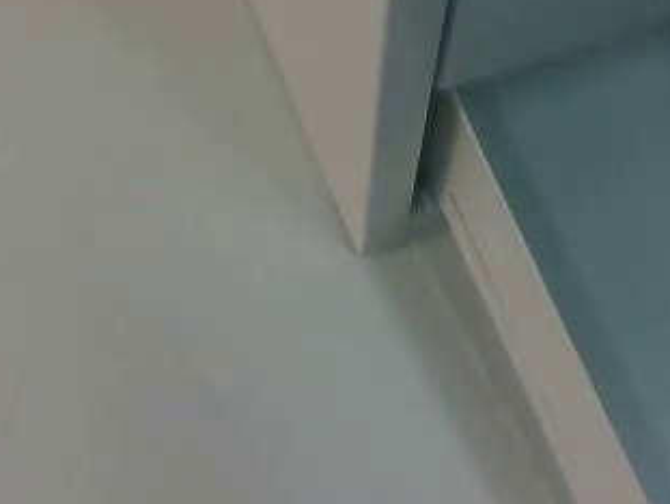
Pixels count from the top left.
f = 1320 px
(1) Need depth of point column 1, row 113 from the camera. Report lengths in centimeters. Return JSON.
Solution: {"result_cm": 45.5}
(2) Let me check the distance from point column 449, row 268 to point column 492, row 134. Report lengths in centimeters. Return JSON.
Solution: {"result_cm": 4.7}
(3) How far does the camera sit from point column 492, row 134? Report lengths in centimeters. Return JSON.
Solution: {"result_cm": 43.7}
(4) Judge whether point column 449, row 268 lies more than 100 cm away from the camera. Return JSON.
Solution: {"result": false}
(5) Tell me how far into the scene point column 371, row 274 sits, measured from the camera. Report lengths in centimeters. Return JSON.
Solution: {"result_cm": 43.2}
